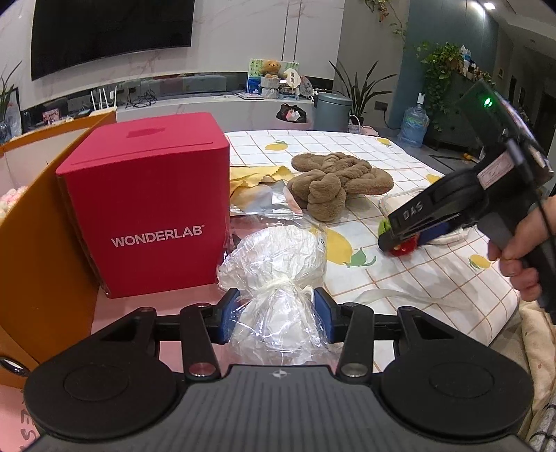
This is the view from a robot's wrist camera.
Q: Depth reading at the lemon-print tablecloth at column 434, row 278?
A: around 23.6cm
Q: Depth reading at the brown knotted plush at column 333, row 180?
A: around 28.3cm
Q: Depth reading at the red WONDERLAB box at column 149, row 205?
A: around 14.7cm
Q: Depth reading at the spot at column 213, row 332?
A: around 9.6cm
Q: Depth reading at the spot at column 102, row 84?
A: around 122.2cm
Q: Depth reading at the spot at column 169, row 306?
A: around 18.5cm
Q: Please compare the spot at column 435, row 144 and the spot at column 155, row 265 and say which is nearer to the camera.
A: the spot at column 155, row 265
